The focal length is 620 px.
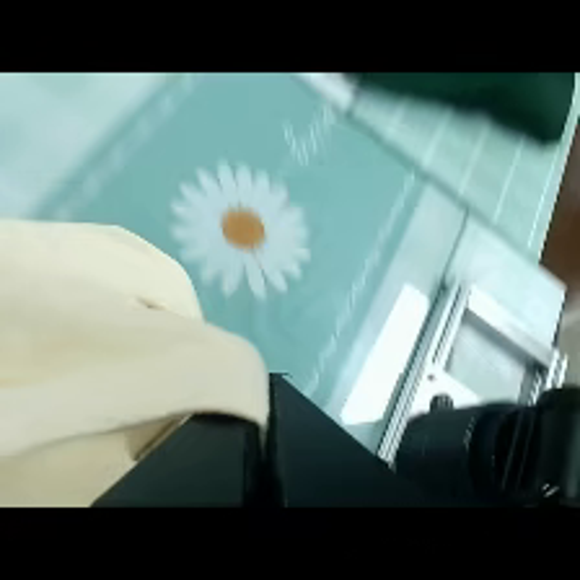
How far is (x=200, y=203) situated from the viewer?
498 mm

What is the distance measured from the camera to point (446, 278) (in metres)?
0.598

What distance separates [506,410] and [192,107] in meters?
0.348

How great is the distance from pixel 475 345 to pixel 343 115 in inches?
10.21

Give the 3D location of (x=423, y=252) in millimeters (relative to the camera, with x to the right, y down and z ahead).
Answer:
(147, -46, 597)

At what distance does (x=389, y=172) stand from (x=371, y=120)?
2.41 inches

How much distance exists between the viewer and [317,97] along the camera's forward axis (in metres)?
0.613

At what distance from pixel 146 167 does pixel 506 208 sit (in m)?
0.406

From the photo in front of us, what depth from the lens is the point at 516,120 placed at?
738mm

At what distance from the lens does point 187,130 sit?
52.0 cm

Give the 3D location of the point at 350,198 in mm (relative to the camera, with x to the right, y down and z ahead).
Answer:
(75, -95, 578)

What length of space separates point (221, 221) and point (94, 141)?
4.49 inches

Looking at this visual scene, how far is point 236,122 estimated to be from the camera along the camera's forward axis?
54.9 centimetres

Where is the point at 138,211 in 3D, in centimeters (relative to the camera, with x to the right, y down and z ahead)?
(-9.9, -6.7, 46.9)

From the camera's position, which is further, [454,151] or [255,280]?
[454,151]

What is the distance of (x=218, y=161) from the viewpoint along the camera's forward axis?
523 millimetres

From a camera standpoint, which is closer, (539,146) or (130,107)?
(130,107)

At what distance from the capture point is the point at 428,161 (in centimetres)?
65.1

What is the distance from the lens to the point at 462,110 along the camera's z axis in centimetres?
70.3

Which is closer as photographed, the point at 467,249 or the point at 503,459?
the point at 503,459

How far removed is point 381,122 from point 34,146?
1.155 feet
